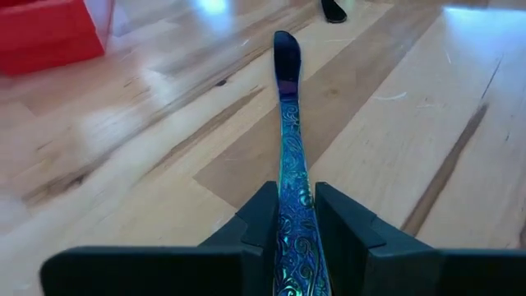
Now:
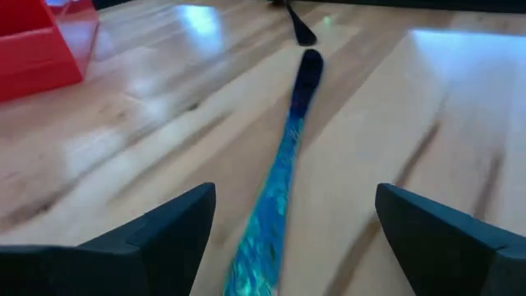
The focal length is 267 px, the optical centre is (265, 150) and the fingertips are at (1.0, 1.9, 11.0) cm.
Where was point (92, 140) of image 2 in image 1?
[118, 114]
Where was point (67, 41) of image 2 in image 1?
[90, 10]
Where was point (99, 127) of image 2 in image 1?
[123, 102]
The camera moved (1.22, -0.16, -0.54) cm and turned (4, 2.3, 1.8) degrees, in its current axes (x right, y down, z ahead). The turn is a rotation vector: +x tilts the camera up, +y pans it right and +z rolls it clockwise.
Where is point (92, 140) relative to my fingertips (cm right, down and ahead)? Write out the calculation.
Same point in image 1: (118, 114)
Lens distortion: small, but the parallax is too slight for a reliable depth
Estimated depth ≈ 20.0 cm
Right of the camera ≈ -13.1 cm
Down from the camera ≈ -0.8 cm
From the fingertips = (right, down, depth) - fingertips = (-13.1, -0.8, 20.0) - (1.0, 1.9, 11.0) = (-14.1, -2.7, 9.0) cm
Between the fingers? no
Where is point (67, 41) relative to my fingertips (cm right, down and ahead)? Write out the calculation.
Same point in image 1: (90, 10)
Lens distortion: small
With the camera's turn undone = (90, 10) rotated by (-4, -2.3, -1.8) degrees = (76, 35)
Parallax in x = 76 - 67 = 9 px, too small to triangulate
Estimated depth ≈ 23.6 cm
Right of the camera ≈ -17.7 cm
Down from the camera ≈ -9.8 cm
From the fingertips = (right, down, depth) - fingertips = (-17.7, -9.8, 23.6) - (1.0, 1.9, 11.0) = (-18.7, -11.7, 12.6) cm
Between the fingers? no
